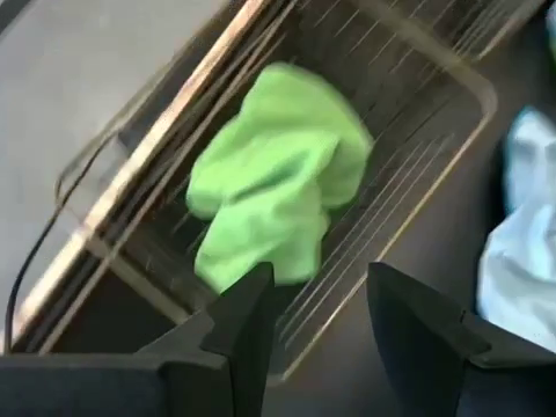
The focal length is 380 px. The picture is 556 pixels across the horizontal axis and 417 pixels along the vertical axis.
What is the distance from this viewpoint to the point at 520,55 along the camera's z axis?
1.386ft

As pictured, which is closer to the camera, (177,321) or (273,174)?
(273,174)

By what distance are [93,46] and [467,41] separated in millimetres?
1312

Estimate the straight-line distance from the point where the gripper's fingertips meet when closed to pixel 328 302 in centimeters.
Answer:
28.7

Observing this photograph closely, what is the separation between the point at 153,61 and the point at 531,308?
52.56 inches

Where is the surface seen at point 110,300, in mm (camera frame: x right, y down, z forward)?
(-170, 94, 383)

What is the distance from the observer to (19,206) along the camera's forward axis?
1260 millimetres

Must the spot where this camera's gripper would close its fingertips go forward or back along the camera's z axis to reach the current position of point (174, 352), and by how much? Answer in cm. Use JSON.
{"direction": "back", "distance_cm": 5.1}

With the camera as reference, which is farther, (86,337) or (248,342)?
(86,337)

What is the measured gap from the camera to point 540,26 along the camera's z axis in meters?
0.43

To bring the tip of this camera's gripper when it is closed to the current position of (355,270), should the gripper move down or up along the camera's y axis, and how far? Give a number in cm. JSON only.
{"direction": "down", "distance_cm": 4.4}

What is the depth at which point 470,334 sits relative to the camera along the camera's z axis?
0.06 metres

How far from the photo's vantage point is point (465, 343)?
0.06 metres

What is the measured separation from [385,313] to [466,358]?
33 millimetres

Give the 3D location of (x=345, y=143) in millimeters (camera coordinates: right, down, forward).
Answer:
(57, -55, 317)

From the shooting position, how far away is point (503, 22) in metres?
0.43

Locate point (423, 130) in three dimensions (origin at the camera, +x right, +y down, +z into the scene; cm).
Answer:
(16.0, -8.6, 40.9)

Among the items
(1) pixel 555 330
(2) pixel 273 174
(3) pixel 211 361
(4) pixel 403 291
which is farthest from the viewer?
(1) pixel 555 330

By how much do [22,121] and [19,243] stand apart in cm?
42.0

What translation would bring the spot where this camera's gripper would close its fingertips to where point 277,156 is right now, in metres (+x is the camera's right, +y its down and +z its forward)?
(-0.014, -0.064, 0.210)

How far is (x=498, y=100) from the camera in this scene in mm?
415

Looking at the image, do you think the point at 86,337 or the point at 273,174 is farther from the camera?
the point at 86,337

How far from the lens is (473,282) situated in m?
0.39

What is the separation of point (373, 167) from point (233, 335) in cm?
36.3

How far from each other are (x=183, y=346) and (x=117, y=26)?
155.5 centimetres

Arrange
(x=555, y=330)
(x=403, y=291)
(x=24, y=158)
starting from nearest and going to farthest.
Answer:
1. (x=403, y=291)
2. (x=555, y=330)
3. (x=24, y=158)

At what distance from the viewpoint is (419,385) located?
0.07m
